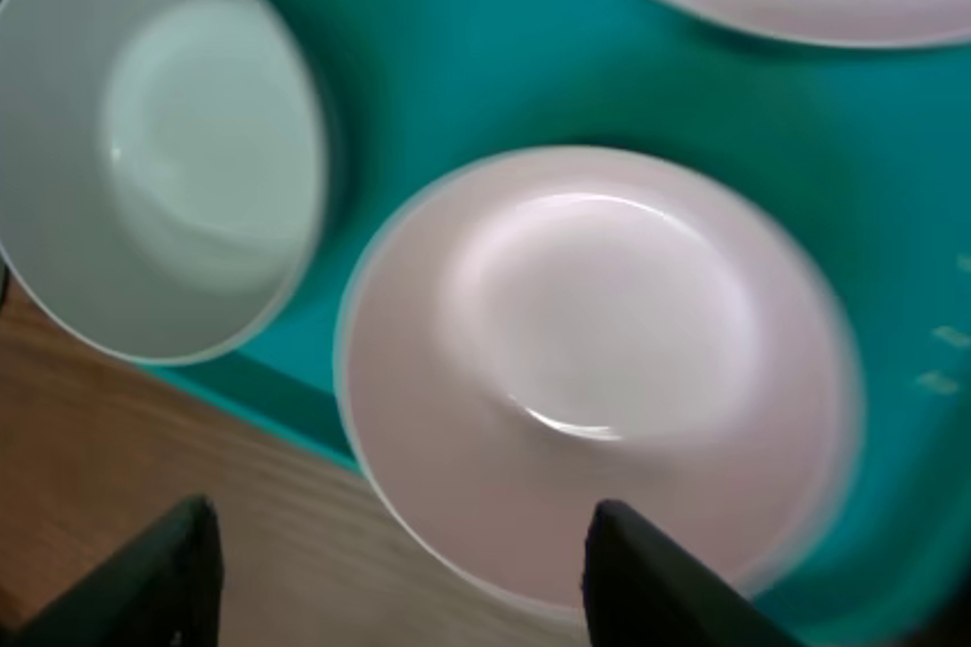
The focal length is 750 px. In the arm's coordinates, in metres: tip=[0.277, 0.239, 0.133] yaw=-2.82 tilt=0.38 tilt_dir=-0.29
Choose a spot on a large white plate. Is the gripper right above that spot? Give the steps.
Large white plate: pixel (593, 340)
Going straight down, the gripper lands at: (541, 297)
Gap right in the picture ≈ 0.014 m
Gap up in the picture ≈ -0.011 m
Picture right, in the arm's axes = (cos(yaw), sin(yaw)) = (cos(-2.82), sin(-2.82)) = (-0.949, -0.316)
Picture up, in the arm's axes = (-sin(yaw), cos(yaw)) = (0.316, -0.949)
Move = gap right × picture right + gap up × picture up = 0.014 × (-0.949, -0.316) + (-0.011) × (0.316, -0.949) = (-0.017, 0.006) m
Goal = tip + move = (0.277, 0.239) + (-0.017, 0.006) = (0.260, 0.245) m
Distance to move = √((-0.017)² + 0.006²) = 0.018 m
Lined up (within 0.02 m)? 0.018 < 0.02, so yes
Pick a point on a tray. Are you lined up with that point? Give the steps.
Tray: pixel (940, 164)
Going straight down, the gripper lands at: (541, 297)
Gap right in the picture ≈ 0.096 m
Gap up in the picture ≈ 0.041 m
Picture right, in the arm's axes = (cos(yaw), sin(yaw)) = (cos(-2.82), sin(-2.82)) = (-0.949, -0.316)
Picture up, in the arm's axes = (-sin(yaw), cos(yaw)) = (0.316, -0.949)
Move = gap right × picture right + gap up × picture up = 0.096 × (-0.949, -0.316) + 0.041 × (0.316, -0.949) = (-0.078, -0.069) m
Goal = tip + move = (0.277, 0.239) + (-0.078, -0.069) = (0.199, 0.170) m
Distance to move = √((-0.078)² + (-0.069)²) = 0.104 m
Lined up (within 0.02 m)? 0.104 ≥ 0.02, so no
